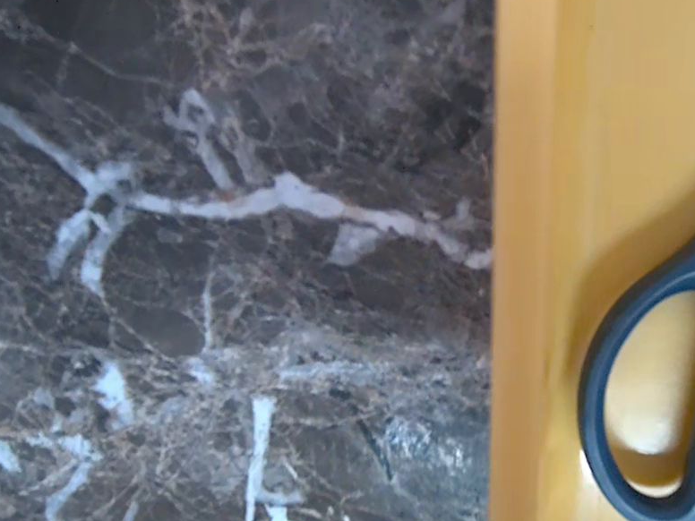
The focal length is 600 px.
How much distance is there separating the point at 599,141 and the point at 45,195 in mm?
128

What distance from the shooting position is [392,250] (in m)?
0.14

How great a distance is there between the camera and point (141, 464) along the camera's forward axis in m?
0.17

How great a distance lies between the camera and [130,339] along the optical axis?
167 millimetres

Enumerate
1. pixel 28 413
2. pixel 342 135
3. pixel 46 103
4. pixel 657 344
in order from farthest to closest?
pixel 28 413, pixel 46 103, pixel 342 135, pixel 657 344

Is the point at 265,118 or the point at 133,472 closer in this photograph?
the point at 265,118

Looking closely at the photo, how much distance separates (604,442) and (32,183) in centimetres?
14.3

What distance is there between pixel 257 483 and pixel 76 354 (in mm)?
54

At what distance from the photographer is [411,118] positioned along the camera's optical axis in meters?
0.13

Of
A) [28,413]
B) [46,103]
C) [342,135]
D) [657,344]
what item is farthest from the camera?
[28,413]

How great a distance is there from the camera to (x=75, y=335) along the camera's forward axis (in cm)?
17.2

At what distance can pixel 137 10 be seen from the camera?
0.15 metres

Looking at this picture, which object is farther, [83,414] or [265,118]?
[83,414]

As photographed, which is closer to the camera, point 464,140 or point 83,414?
point 464,140

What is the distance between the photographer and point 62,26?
15.5 cm

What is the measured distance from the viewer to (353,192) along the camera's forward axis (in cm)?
14.1

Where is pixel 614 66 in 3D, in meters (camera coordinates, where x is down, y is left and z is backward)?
(-0.036, -0.052, -0.111)

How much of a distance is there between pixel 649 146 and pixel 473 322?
54mm

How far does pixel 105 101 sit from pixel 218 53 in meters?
0.03

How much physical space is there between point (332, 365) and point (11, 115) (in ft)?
0.29

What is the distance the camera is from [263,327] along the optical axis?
0.15 metres

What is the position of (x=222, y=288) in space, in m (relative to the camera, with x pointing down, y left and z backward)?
(0.007, 0.027, -0.156)

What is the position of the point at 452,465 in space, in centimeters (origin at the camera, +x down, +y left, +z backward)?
(4.8, -2.7, -14.7)
